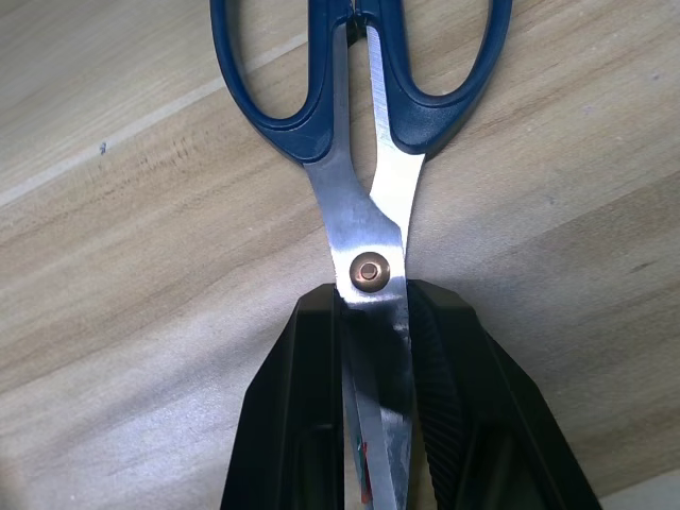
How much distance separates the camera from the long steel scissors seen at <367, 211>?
Approximately 4.0 in.

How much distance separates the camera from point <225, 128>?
Approximately 4.7 in.

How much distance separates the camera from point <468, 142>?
Approximately 4.1 in.

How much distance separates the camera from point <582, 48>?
Approximately 4.0 in.

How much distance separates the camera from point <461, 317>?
Approximately 3.1 in.

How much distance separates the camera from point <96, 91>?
Approximately 5.1 in.

